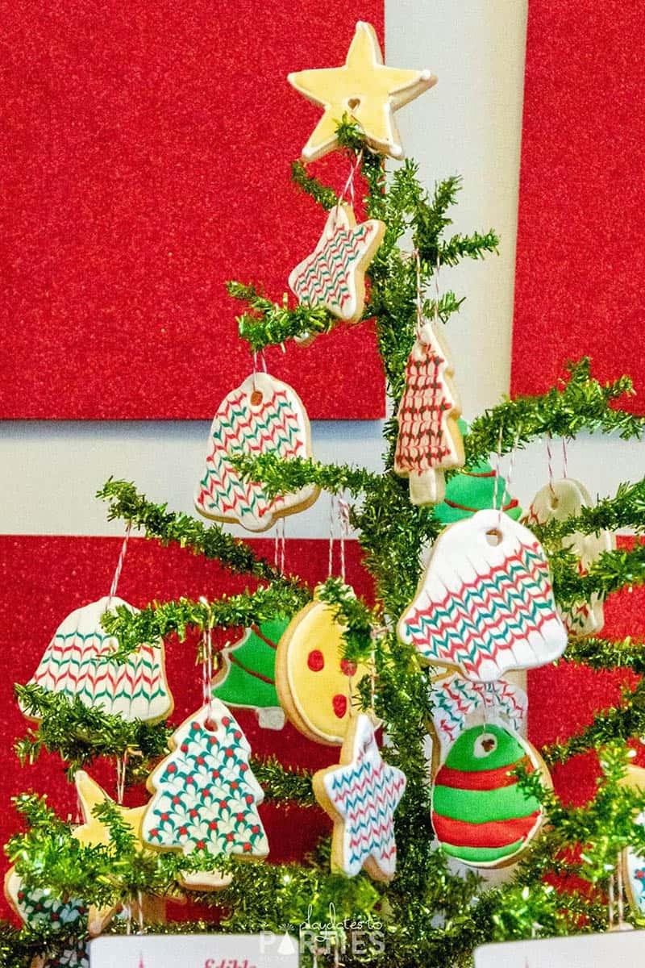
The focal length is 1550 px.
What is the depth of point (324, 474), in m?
0.82
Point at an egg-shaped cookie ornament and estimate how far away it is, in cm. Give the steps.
Location: (316, 674)
Opposite edges: (316, 591), (328, 744)
Apparent size = √((328 - 316)² + (744 - 591)²) = 153 px
Real size ≈ 8.4 cm
Depth = focal length × real size / apparent size = 1550 × 8.4 / 153 = 85.1 cm
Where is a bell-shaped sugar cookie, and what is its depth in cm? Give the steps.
Location: (485, 600)
Opposite edges: (478, 679), (493, 511)
Apparent size = √((493 - 478)² + (679 - 511)²) = 169 px
Real size ≈ 8.4 cm
Depth = focal length × real size / apparent size = 1550 × 8.4 / 169 = 77.0 cm
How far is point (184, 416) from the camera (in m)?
1.13
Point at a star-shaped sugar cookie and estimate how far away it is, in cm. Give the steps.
Location: (362, 803)
Opposite edges: (355, 716), (369, 875)
Apparent size = √((369 - 355)² + (875 - 716)²) = 160 px
Real size ≈ 7.9 cm
Depth = focal length × real size / apparent size = 1550 × 7.9 / 160 = 76.5 cm
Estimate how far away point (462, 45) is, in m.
1.16
